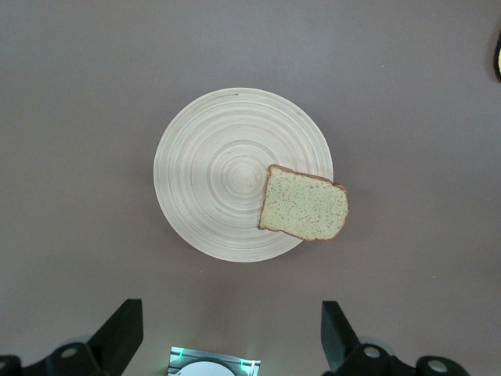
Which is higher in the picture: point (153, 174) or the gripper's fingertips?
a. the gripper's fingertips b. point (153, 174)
b
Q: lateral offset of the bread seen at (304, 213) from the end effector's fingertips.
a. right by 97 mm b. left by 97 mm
a
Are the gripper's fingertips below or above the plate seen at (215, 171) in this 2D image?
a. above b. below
b
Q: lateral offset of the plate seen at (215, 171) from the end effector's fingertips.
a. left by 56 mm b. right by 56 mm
a
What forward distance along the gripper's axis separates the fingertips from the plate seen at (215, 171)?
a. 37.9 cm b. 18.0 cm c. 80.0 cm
a
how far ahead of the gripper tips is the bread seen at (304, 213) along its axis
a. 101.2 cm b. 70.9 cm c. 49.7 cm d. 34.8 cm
d
